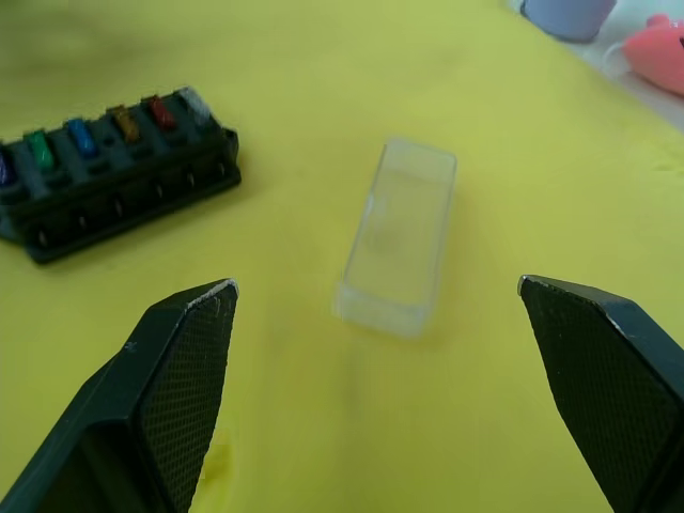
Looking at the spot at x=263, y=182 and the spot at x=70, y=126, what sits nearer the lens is the spot at x=70, y=126.
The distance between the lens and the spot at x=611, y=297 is 7.7cm.
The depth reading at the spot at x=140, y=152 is 18.1cm.
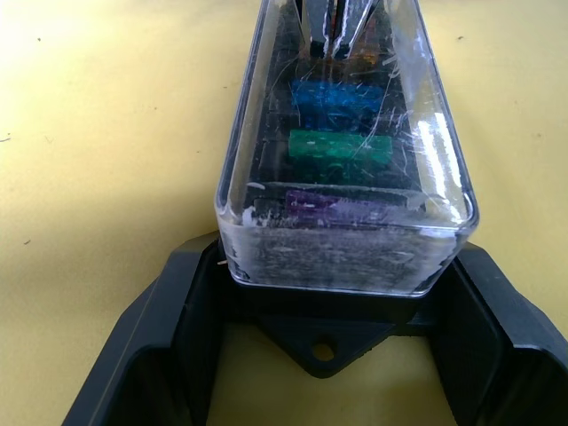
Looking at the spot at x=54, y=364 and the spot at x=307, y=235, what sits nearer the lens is the spot at x=307, y=235.
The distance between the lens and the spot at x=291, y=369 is 8.3cm.
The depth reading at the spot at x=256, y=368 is 8.2cm.
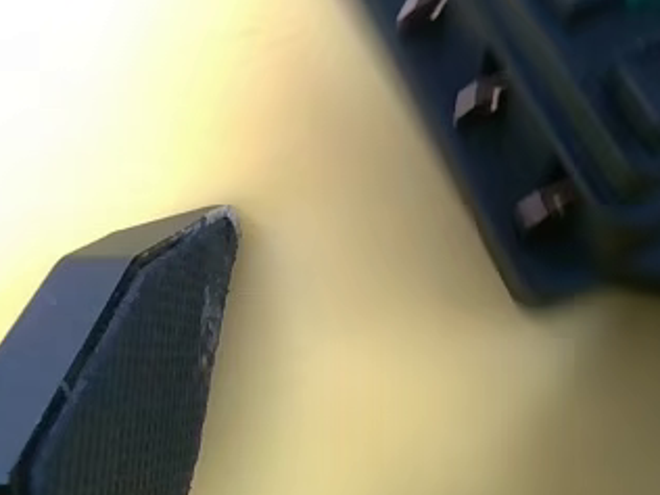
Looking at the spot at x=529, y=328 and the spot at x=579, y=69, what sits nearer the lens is the spot at x=579, y=69.
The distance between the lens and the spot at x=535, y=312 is 10.0cm.
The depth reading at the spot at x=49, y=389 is 6.6cm.
